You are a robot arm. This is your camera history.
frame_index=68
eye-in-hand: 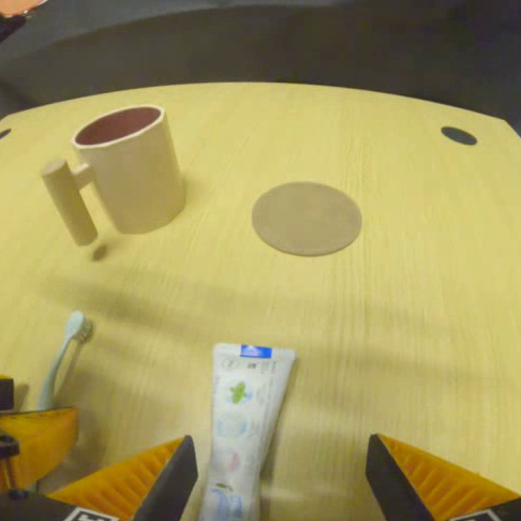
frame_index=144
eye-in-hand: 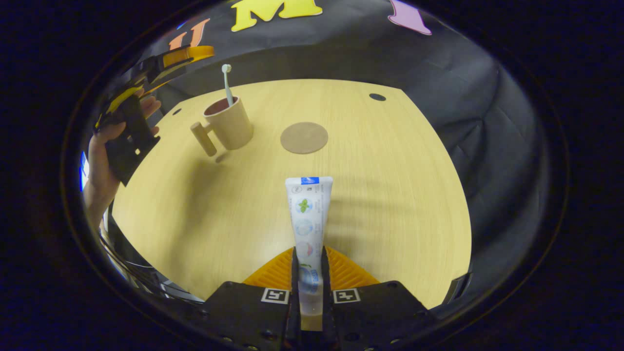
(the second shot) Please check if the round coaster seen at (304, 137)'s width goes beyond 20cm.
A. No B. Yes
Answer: A
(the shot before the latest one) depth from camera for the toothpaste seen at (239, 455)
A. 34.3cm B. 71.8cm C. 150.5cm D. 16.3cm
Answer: D
